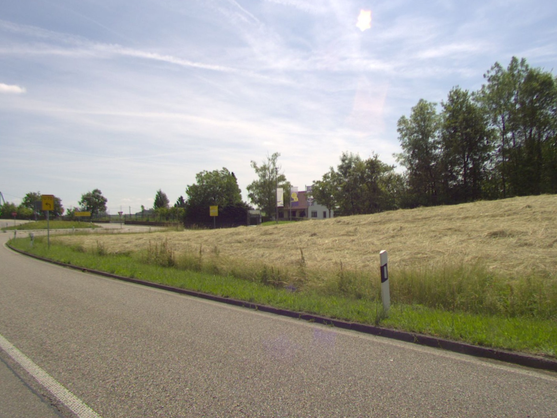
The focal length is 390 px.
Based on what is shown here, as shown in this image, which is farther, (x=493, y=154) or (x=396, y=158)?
(x=396, y=158)

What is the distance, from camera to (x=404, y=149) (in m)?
36.0

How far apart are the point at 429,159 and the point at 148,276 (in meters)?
26.6

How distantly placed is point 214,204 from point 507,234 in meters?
65.7

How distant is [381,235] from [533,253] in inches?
218

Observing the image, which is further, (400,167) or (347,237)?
(400,167)

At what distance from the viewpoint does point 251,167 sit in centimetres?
8010

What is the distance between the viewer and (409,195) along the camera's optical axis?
3393 cm

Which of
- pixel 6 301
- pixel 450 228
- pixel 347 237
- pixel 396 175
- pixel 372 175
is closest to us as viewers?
pixel 6 301

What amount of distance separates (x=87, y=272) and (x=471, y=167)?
29.1m

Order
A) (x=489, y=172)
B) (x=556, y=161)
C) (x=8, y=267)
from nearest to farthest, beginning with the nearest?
(x=8, y=267), (x=556, y=161), (x=489, y=172)

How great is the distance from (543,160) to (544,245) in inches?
830

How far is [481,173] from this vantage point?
2938 cm

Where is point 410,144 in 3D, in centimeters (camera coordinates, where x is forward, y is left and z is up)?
(3231, -1096, 516)

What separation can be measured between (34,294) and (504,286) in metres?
10.1

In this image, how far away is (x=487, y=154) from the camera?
2910 centimetres

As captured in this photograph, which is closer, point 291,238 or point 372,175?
point 291,238

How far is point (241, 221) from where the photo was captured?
236 feet

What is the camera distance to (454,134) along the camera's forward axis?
108ft

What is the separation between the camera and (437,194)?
3226 centimetres

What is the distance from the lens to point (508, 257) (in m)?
9.19

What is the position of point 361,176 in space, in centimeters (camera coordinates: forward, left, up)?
(3588, -767, 286)

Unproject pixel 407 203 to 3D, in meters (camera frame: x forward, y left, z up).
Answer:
(32.39, -10.80, 0.47)
